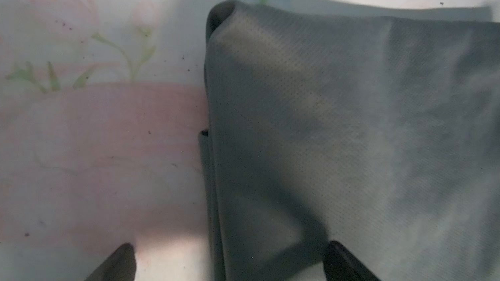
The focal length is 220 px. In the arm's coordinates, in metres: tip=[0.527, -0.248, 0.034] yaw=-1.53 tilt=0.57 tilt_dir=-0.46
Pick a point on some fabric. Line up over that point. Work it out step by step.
Fabric: pixel (379, 140)
Where the gripper would land: (215, 233)
Error right in the image: about 0.073 m
Error up in the image: about 0.043 m
Image right, in the arm's axes = (cos(yaw), sin(yaw)) = (cos(-1.53), sin(-1.53)) = (0.041, -0.999)
Image up, in the arm's axes = (-sin(yaw), cos(yaw)) = (0.999, 0.041)
Move = error right * image right + error up * image up = 0.073 * (0.041, -0.999) + 0.043 * (0.999, 0.041) = (0.046, -0.071) m
New position = tip + move = (0.527, -0.248) + (0.046, -0.071) = (0.573, -0.319) m
Distance to move = sqrt(0.046^2 + (-0.071)^2) = 0.085 m
Lined up to begin with (within 0.02 m)? 0.085 >= 0.02, so no
